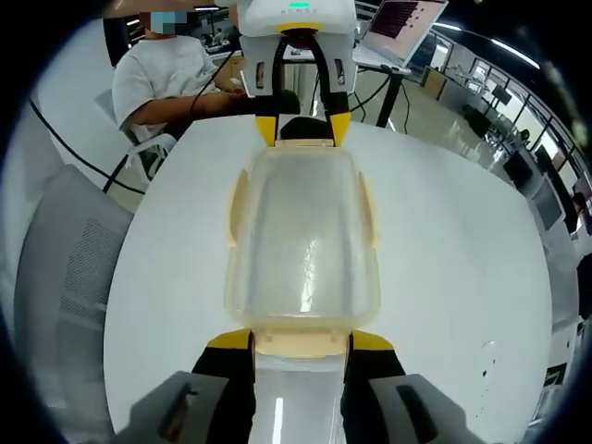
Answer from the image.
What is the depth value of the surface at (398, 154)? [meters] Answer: Roughly 0.317 m
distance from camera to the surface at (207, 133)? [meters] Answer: Roughly 0.330 m
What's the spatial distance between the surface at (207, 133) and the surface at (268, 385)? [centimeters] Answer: Roughly 43.2 cm
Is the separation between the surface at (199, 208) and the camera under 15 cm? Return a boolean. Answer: False
